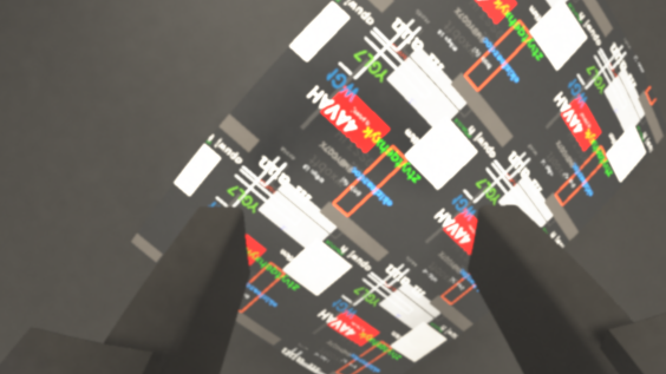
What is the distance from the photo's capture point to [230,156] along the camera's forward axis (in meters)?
0.136

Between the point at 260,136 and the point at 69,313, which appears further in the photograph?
the point at 69,313

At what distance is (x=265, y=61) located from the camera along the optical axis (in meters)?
0.134

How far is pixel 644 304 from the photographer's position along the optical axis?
0.194m

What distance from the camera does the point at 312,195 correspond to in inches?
5.59

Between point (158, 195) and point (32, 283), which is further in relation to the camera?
point (32, 283)

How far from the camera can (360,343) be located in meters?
0.172

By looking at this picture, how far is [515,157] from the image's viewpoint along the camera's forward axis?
5.44 inches

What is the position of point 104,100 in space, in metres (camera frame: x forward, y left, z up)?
(0.137, 0.098, 0.037)

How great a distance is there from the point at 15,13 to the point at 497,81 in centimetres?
21.5

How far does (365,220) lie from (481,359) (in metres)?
0.130

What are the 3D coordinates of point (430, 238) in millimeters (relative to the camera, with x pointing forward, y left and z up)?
(151, -40, -22)

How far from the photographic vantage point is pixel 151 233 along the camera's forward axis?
0.147 meters

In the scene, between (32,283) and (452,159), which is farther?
(32,283)

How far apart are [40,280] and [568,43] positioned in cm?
29.6

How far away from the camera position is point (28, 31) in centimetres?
12.2

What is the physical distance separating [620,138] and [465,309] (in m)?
0.110

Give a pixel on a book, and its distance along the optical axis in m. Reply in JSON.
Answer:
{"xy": [415, 156], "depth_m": 0.137}
